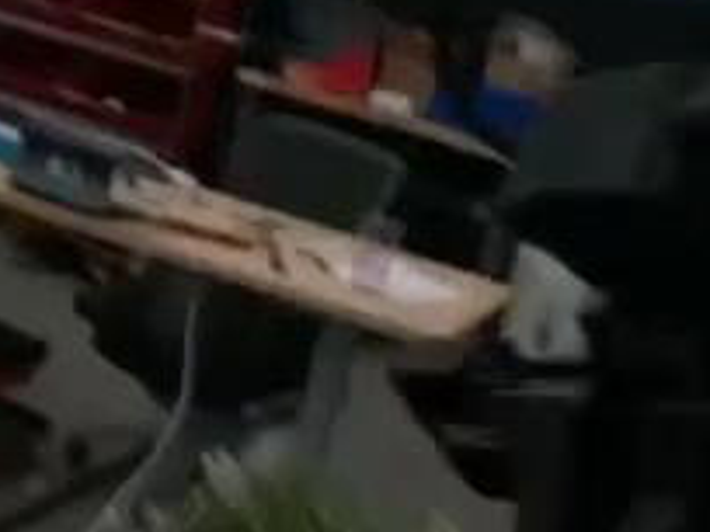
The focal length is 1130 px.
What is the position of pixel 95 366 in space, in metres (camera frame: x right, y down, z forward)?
(-0.844, 0.338, 3.734)

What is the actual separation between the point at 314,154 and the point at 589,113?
3124 millimetres

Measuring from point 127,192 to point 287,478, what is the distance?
2.189m

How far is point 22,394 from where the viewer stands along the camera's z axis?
10.977 ft

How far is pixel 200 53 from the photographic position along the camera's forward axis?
484.2 cm

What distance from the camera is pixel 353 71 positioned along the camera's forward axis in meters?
5.190

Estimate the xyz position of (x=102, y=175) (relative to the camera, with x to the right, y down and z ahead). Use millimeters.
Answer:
(-557, -193, 2593)

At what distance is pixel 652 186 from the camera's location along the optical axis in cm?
23.1

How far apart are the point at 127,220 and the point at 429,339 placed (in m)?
0.718

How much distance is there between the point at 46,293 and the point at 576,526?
13.093 feet

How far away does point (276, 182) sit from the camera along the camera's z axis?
3381 millimetres

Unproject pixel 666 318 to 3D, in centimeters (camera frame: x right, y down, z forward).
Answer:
(7.3, 1.2, 26.1)

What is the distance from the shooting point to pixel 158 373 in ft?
10.286

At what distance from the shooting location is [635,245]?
246mm

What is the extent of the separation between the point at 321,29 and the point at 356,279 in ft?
9.260

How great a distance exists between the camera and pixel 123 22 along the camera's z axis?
4852 mm

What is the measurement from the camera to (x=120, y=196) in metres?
2.612
